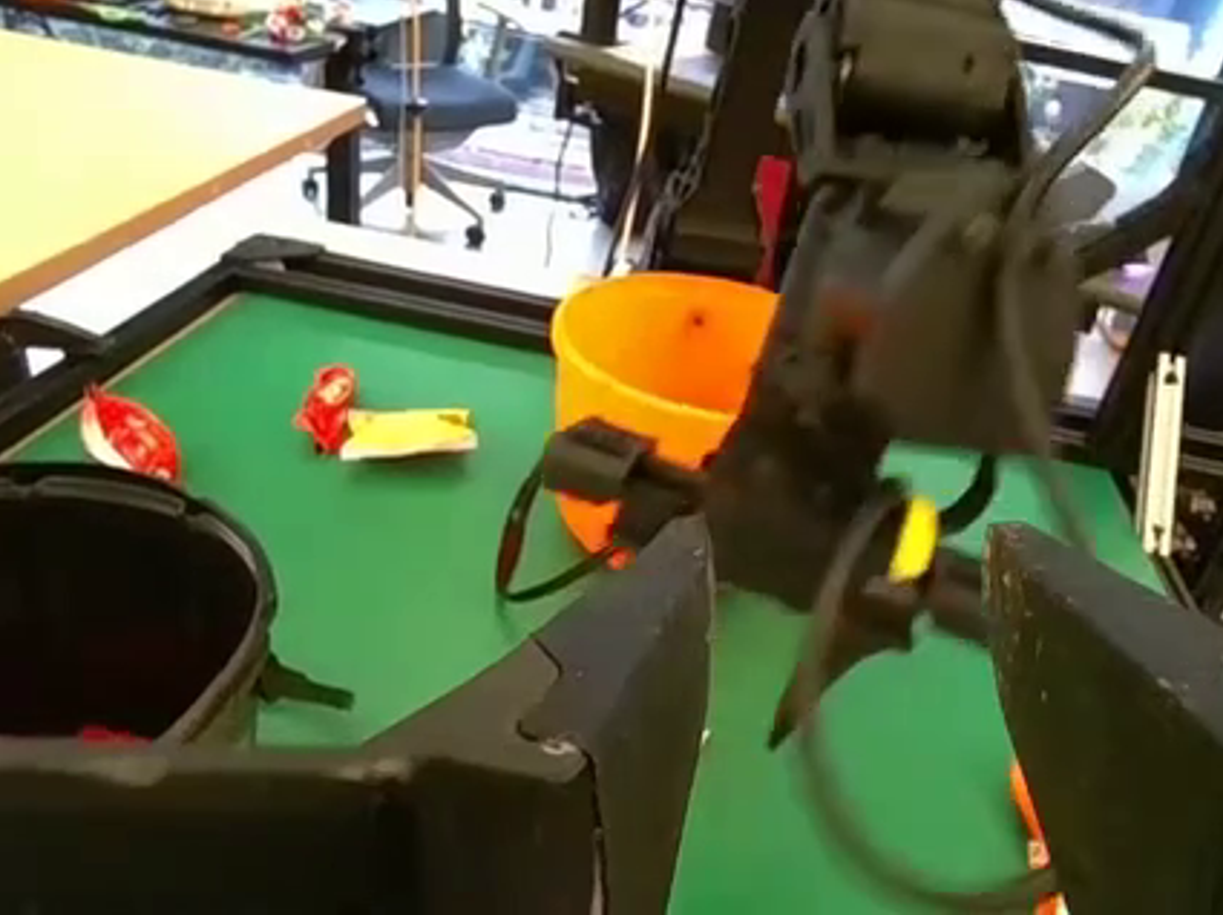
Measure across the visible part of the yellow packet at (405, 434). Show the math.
Actual size ≈ 7.5 cm
Opposite edges: (348, 436), (472, 432)
Apparent size = √((472 − 348)² + (436 − 432)²) = 124 px
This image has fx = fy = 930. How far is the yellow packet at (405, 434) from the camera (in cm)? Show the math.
Depth = focal length × actual size / apparent size = 930 × 7.5 / 124 = 56.2 cm
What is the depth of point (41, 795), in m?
0.04
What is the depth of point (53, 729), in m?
0.37
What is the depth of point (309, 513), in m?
0.53
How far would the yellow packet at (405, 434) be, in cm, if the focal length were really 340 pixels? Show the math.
Depth = focal length × actual size / apparent size = 340 × 7.5 / 124 = 20.6 cm
